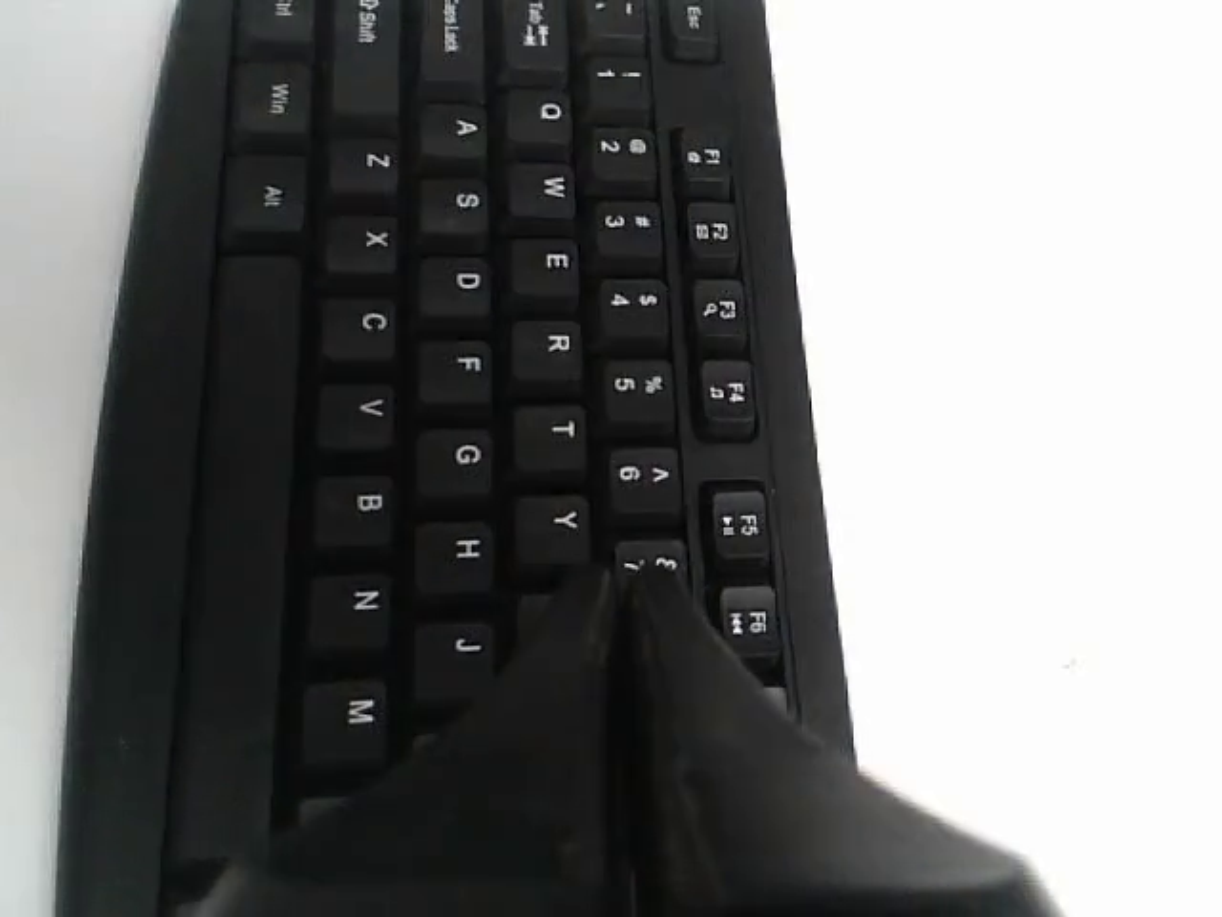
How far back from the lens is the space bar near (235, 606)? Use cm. 17.3 cm.
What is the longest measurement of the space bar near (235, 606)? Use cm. 11.2 cm.
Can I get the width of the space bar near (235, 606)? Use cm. 1.7 cm.
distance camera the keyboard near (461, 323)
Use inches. 7.7 in.
